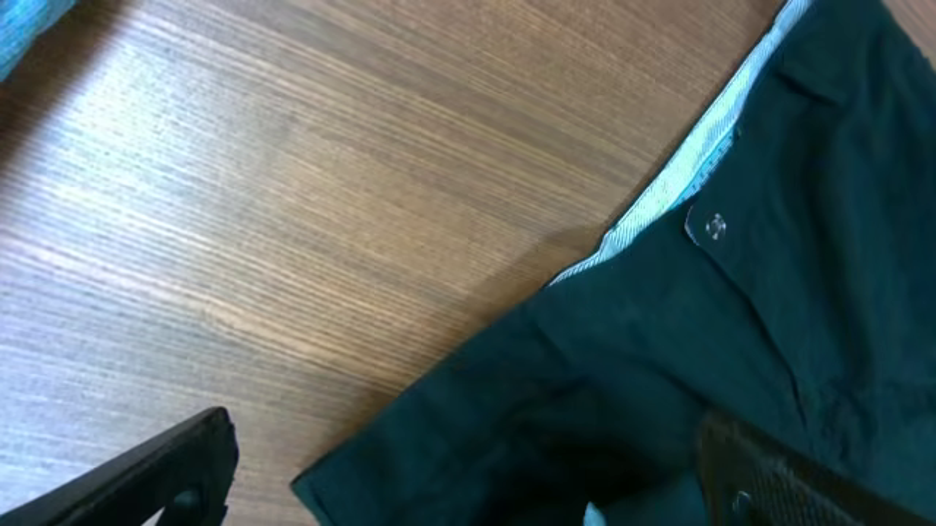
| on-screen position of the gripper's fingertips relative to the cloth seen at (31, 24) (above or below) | below |
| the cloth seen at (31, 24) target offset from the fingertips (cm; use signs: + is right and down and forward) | (-15, -8, 12) |
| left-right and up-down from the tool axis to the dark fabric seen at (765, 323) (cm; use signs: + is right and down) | (19, 9) |
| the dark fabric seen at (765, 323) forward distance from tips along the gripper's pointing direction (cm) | 18 |
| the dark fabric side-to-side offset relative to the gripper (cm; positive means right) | 19 |
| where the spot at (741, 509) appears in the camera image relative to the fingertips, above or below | below |
